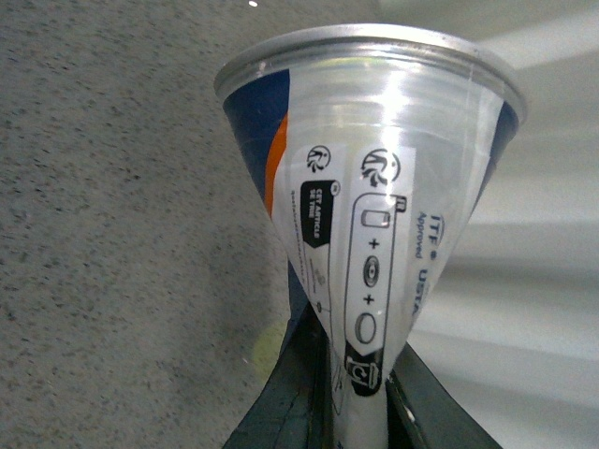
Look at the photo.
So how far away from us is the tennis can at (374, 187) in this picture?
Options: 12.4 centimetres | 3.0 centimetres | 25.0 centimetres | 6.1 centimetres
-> 6.1 centimetres
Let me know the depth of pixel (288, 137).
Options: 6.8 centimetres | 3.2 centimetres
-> 6.8 centimetres
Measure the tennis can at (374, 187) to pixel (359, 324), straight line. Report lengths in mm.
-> 23 millimetres.
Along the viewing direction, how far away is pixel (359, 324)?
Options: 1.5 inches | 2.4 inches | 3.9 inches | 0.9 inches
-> 2.4 inches
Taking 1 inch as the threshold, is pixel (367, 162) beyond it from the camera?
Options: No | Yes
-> Yes
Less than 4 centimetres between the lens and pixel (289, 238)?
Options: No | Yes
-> No
